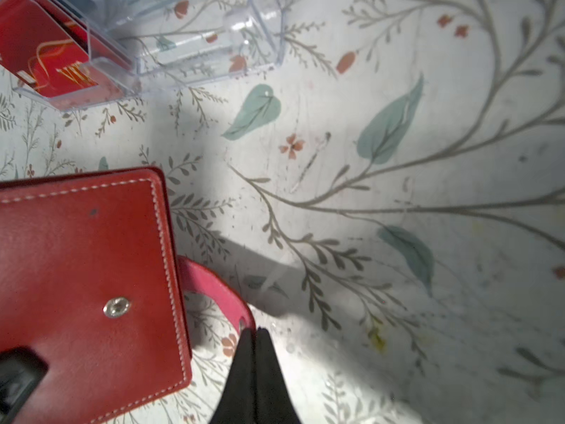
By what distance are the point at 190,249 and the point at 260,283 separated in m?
0.047

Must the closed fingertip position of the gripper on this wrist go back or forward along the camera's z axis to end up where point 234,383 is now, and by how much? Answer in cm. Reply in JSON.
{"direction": "back", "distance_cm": 2.8}

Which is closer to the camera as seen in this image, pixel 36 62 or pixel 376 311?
pixel 376 311

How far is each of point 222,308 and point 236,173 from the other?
0.213 ft

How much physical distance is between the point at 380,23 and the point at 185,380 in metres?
0.173

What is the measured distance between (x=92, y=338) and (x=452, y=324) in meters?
0.138

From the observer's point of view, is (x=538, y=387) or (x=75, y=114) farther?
(x=75, y=114)

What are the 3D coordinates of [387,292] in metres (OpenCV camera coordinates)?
(0.040, 0.029, 0.099)

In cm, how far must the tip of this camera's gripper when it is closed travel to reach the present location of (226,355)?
4.5

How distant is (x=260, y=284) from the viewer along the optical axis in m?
0.119

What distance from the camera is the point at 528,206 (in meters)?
0.084

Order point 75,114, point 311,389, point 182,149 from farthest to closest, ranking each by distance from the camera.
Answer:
1. point 75,114
2. point 182,149
3. point 311,389

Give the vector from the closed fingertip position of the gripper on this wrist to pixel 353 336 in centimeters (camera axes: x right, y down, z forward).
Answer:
(4.1, 0.0, 1.0)

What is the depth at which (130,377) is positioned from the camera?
10.2cm

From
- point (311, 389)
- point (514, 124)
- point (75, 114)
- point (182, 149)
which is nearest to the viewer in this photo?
point (514, 124)

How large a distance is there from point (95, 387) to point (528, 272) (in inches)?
6.58

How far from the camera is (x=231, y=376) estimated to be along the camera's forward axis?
6.8 cm

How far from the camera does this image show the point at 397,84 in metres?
0.095

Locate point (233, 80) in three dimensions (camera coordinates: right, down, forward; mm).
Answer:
(-26, -64, 120)

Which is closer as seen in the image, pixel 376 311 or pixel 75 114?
pixel 376 311

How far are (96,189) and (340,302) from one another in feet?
0.340

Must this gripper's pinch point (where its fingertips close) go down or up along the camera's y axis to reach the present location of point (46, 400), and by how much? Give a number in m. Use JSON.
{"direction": "down", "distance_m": 0.024}

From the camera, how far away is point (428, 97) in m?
0.091

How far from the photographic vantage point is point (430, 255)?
0.307 ft

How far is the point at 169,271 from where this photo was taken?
0.098 m

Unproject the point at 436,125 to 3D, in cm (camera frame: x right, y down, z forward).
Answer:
(5.4, -2.9, 9.1)

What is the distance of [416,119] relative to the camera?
9.3 centimetres
